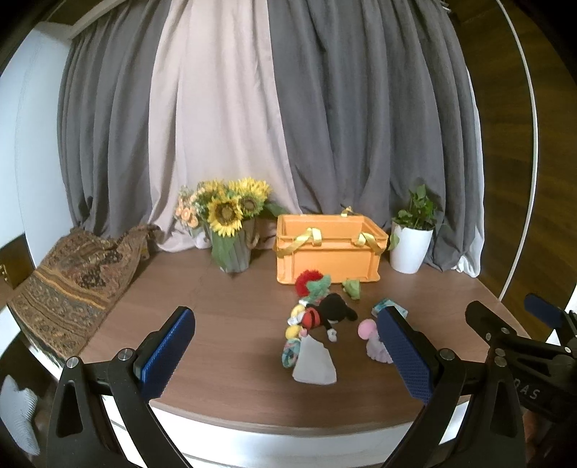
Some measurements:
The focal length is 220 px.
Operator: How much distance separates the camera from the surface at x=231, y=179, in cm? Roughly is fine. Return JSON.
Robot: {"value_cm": 68}
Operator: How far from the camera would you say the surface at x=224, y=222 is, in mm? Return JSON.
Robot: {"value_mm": 516}
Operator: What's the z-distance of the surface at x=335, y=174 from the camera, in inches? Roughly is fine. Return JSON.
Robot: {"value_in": 26}
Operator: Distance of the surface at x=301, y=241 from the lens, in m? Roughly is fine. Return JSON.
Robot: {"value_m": 0.52}
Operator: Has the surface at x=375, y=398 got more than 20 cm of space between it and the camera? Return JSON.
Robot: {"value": true}
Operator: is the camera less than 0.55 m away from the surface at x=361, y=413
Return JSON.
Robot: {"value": true}
